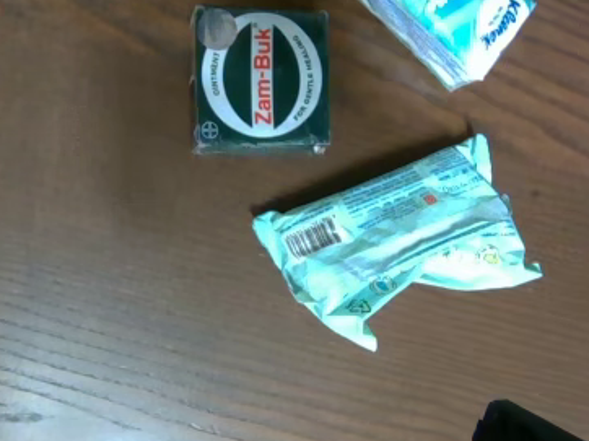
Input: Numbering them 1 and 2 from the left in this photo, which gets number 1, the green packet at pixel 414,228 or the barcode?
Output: The barcode.
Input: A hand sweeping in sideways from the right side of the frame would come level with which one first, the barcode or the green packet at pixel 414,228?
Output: The green packet.
